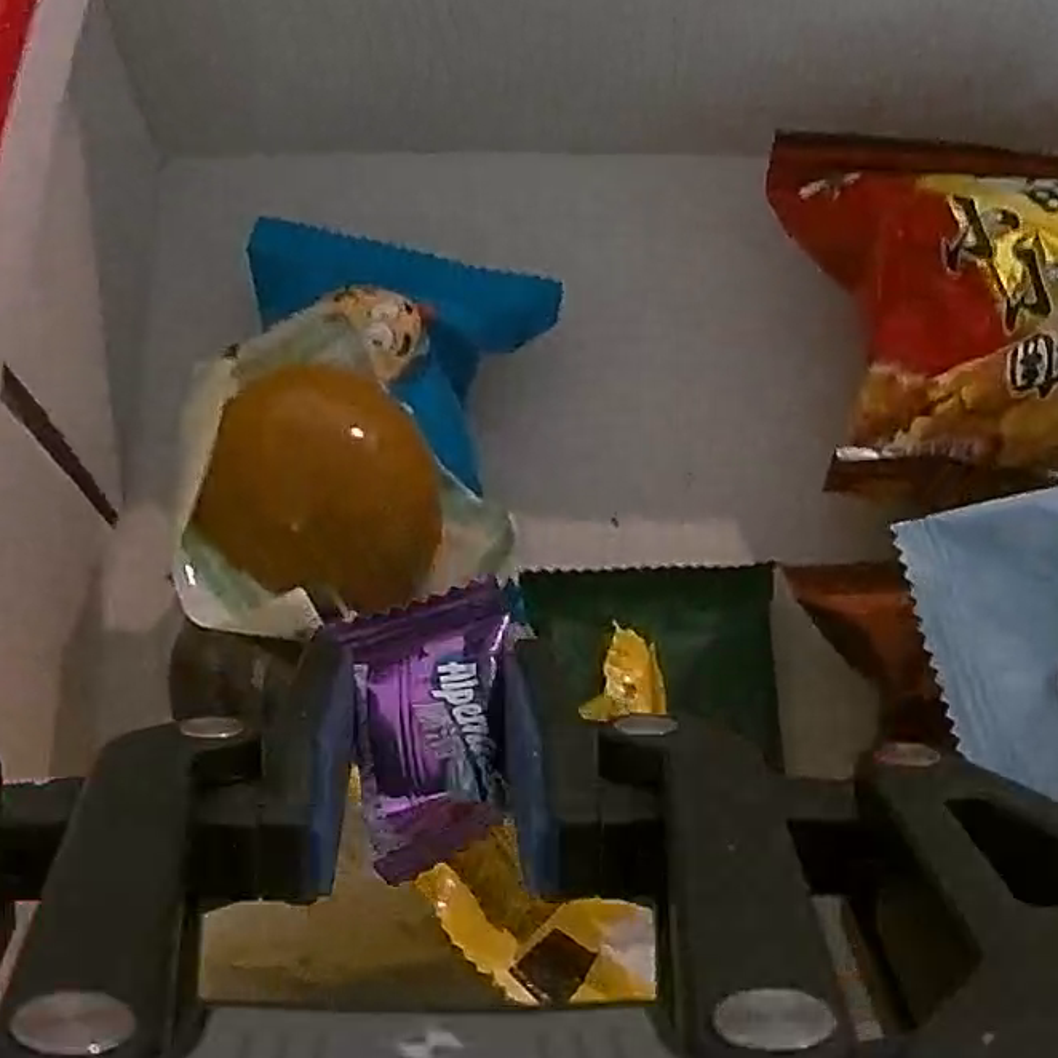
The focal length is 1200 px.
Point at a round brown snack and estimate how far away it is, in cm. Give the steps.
Location: (318, 491)
Edge pixels: (212, 453), (441, 519)
Apparent size = √((441 − 212)² + (519 − 453)²) = 238 px
True size ≈ 4.0 cm
Distance from the camera = focal length × true size / apparent size = 1200 × 4.0 / 238 = 20.2 cm
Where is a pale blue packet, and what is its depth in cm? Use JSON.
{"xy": [1018, 577], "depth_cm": 17.1}
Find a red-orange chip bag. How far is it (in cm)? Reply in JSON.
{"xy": [983, 267], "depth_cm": 22.3}
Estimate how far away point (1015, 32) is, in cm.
24.4
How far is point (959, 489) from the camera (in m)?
0.213
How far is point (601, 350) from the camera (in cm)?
27.2
